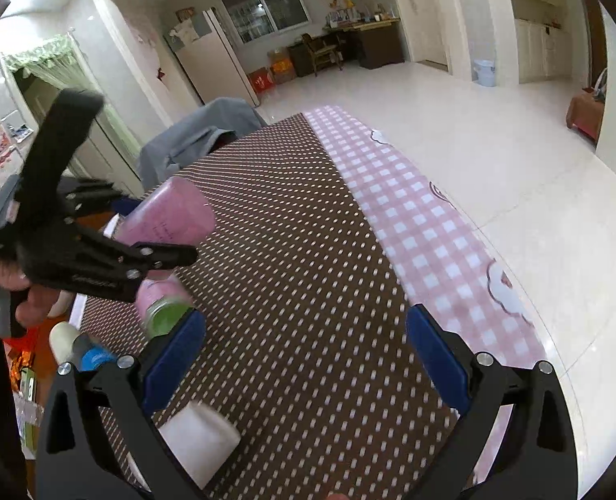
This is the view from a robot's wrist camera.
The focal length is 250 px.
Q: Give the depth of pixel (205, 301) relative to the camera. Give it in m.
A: 0.283
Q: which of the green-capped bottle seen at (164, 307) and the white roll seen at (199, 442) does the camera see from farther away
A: green-capped bottle
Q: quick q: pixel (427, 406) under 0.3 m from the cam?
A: yes
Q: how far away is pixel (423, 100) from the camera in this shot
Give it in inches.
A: 72.5
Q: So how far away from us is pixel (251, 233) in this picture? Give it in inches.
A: 12.9
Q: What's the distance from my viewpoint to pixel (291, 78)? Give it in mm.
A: 3679
